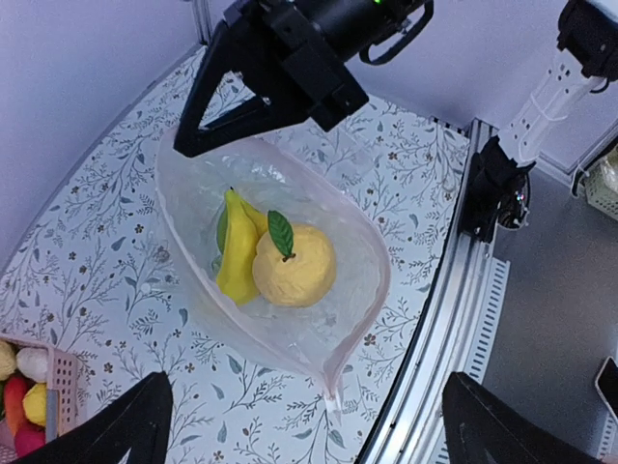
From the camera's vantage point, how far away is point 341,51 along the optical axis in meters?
0.148

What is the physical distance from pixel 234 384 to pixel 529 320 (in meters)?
0.490

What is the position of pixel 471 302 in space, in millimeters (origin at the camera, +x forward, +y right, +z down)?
(477, 268, 119)

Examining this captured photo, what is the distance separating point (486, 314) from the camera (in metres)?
0.467

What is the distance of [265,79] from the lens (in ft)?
0.506

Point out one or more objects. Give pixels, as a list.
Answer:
- green leaf [280, 233]

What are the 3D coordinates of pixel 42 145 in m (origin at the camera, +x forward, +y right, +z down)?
(0.485, -0.511, -0.160)

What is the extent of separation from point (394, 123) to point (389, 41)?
17.7 cm

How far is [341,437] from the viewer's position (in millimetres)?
386

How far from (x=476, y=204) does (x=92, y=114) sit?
79.3cm

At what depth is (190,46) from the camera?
2.501ft

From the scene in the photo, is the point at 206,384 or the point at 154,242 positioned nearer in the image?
the point at 206,384

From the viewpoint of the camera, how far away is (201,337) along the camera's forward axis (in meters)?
0.442

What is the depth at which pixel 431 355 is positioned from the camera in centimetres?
44.0

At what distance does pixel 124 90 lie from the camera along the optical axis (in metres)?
0.630

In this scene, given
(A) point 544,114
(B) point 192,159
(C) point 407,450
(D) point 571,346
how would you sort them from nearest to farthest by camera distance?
(B) point 192,159 → (A) point 544,114 → (C) point 407,450 → (D) point 571,346

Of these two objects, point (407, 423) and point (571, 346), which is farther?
point (571, 346)

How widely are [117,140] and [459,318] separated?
2.389 ft
